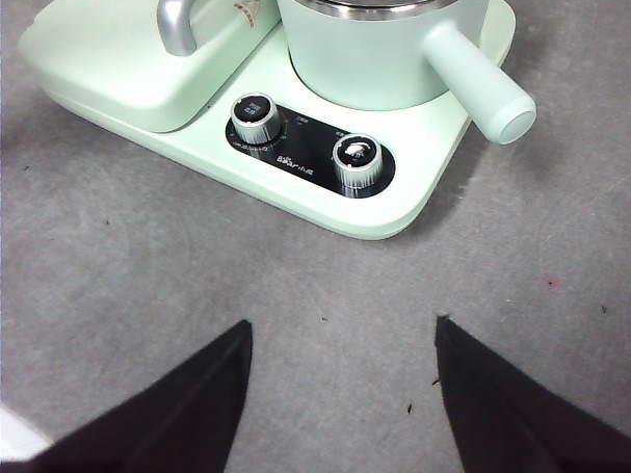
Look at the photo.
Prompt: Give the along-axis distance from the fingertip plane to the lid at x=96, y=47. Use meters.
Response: approx. 0.284 meters

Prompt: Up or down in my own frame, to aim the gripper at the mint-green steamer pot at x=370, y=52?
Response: up

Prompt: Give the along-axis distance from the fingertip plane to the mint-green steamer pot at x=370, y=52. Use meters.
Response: approx. 0.221 meters

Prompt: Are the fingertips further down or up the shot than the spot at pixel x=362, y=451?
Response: up

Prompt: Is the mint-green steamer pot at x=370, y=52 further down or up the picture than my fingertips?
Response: up

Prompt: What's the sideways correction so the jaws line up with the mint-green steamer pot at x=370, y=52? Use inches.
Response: right: 0.7 inches

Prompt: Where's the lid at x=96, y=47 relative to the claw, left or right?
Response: left

